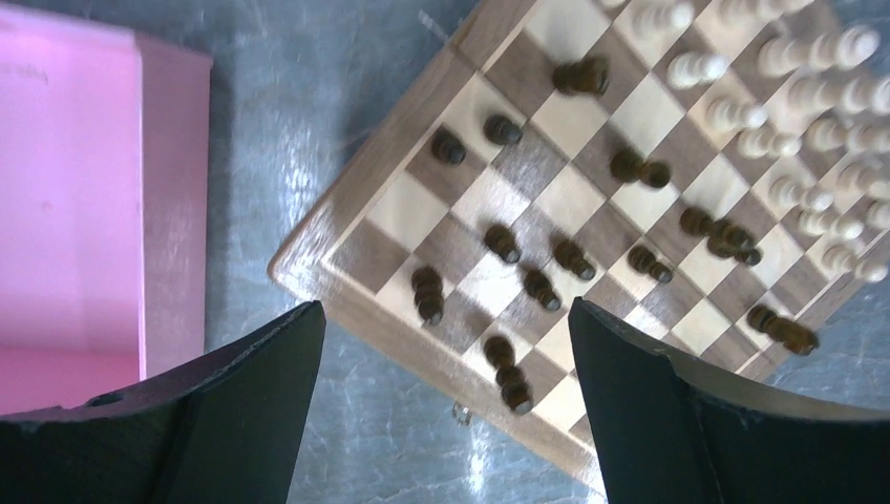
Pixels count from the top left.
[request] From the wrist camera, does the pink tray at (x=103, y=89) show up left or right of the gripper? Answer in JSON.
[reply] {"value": "left"}
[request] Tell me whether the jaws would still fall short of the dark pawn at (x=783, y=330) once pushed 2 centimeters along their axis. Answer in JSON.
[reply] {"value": true}
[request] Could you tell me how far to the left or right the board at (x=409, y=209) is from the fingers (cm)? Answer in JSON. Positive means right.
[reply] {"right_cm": -1.9}
